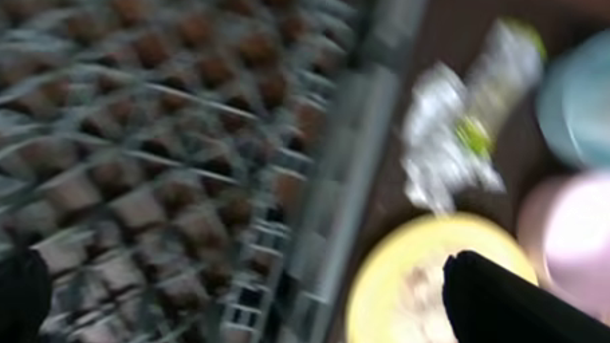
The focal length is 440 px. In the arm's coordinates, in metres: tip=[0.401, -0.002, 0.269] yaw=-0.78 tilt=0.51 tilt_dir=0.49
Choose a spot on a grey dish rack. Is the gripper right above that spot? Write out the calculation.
Grey dish rack: at (98, 42)
Where the gripper would land: (187, 171)
Gap right in the picture ≈ -0.073 m
Gap up in the picture ≈ 0.102 m
Picture right, in the arm's axes = (cos(yaw), sin(yaw)) = (cos(-0.78), sin(-0.78)) = (0.711, -0.703)
Picture up, in the arm's axes = (-sin(yaw), cos(yaw)) = (0.703, 0.711)
Move = gap right × picture right + gap up × picture up = -0.073 × (0.711, -0.703) + 0.102 × (0.703, 0.711) = (0.020, 0.124) m
Goal = tip + move = (0.401, -0.002) + (0.020, 0.124) = (0.421, 0.122) m
Length of the move = √(0.020² + 0.124²) = 0.126 m
Lined up (within 0.02 m)? 0.126 ≥ 0.02, so no
